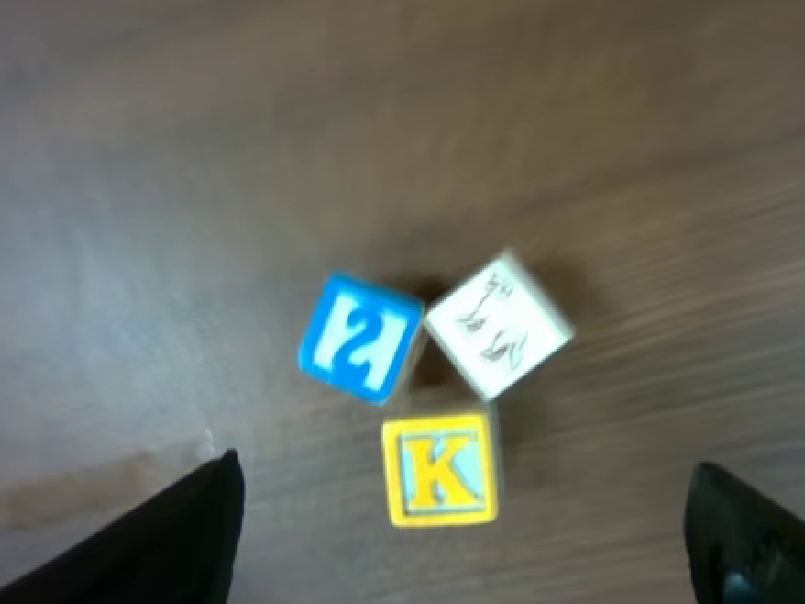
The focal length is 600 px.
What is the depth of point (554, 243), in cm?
19.5
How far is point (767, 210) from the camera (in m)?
0.19
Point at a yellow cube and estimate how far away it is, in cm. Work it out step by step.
Pixel: (439, 447)
Endpoints: (437, 415), (444, 525)
Span in the image = √((444 − 437)² + (525 − 415)²) = 110 px
Physical span ≈ 3.0 cm
Depth = focal length × physical span / span in the image = 600 × 3.0 / 110 = 16.4 cm
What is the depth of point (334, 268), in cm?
20.3
